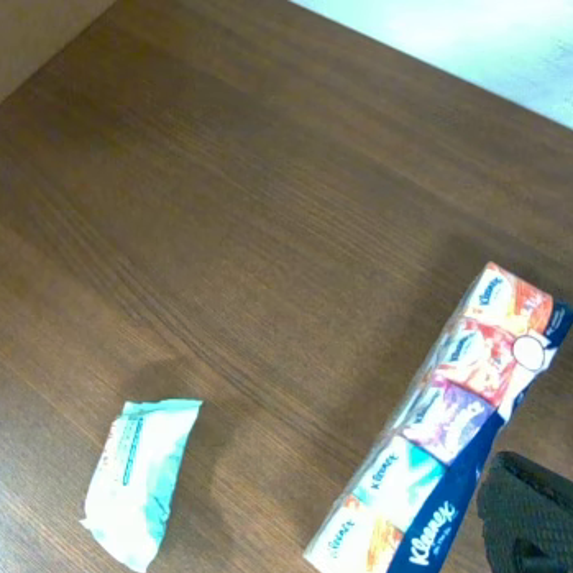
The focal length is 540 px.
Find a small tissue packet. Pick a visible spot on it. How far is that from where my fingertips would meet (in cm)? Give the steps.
Where the fingertips would meet: at (217, 485), depth ≈ 9.5 cm
Small tissue packet: at (138, 485), depth ≈ 38.6 cm
Ahead = object depth - fingertip depth = 38.6 - 9.5 = 29.1 cm
Right of the fingertips ≈ -6.0 cm
Down from the fingertips ≈ 10.3 cm
Total distance = √(ahead² + right² + down²) = √(29.1² + (-6.0)² + 10.3²) = 31.4 cm
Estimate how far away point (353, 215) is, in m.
0.514
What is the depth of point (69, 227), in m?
0.533
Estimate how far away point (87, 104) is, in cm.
59.8
